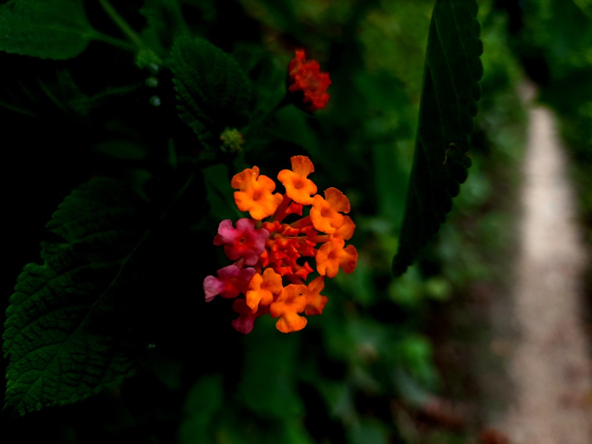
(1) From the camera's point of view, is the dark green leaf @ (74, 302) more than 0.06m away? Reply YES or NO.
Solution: YES
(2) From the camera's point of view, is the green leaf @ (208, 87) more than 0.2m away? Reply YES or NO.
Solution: NO
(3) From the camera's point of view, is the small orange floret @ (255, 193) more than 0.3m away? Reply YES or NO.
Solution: NO
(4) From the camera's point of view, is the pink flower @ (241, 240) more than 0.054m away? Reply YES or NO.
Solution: YES
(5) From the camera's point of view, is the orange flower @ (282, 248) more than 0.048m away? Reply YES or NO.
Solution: YES
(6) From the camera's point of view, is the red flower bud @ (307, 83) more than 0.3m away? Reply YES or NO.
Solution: NO
